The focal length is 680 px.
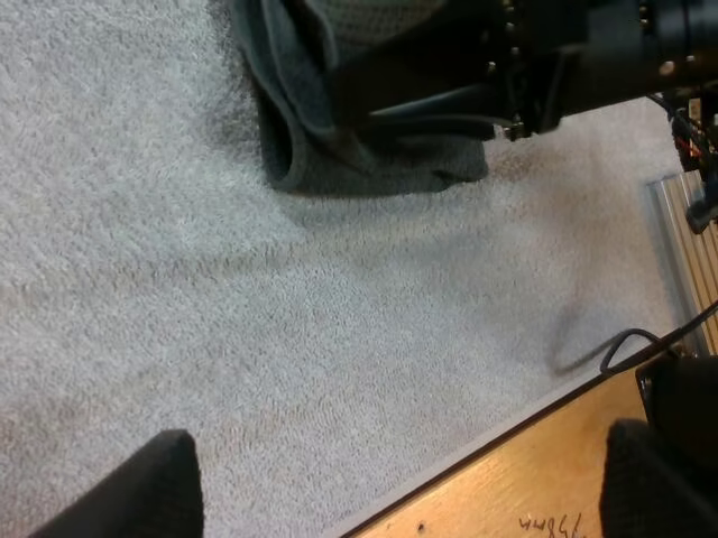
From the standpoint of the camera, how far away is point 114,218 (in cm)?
29.4

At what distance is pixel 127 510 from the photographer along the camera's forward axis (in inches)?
2.89

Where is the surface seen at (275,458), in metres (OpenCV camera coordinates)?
(-0.047, 0.084, 0.323)

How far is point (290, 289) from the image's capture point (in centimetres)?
34.4

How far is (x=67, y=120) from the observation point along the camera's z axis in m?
0.288

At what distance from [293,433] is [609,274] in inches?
12.44

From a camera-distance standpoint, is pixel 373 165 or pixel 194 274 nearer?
pixel 194 274

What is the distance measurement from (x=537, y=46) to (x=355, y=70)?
0.078 meters

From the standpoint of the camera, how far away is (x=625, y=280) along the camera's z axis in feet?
1.812

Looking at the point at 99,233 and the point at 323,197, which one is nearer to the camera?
the point at 99,233

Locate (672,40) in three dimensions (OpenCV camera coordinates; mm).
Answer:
(111, -90, 255)

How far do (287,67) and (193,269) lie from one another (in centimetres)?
11.0

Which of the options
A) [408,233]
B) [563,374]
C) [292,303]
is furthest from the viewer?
[563,374]

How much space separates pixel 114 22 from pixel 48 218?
9.8 cm

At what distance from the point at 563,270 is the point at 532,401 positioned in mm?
104

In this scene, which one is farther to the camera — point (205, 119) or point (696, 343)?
point (696, 343)

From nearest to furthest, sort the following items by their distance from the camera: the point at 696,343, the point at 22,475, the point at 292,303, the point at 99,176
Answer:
the point at 22,475 < the point at 99,176 < the point at 292,303 < the point at 696,343

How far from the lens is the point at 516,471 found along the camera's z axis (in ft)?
1.424

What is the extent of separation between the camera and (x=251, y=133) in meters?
0.346

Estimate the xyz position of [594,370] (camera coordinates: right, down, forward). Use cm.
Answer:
(16.2, 6.6, 50.7)

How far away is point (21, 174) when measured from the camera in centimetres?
27.3

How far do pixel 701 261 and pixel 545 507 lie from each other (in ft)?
0.938

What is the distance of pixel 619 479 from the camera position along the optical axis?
95 mm
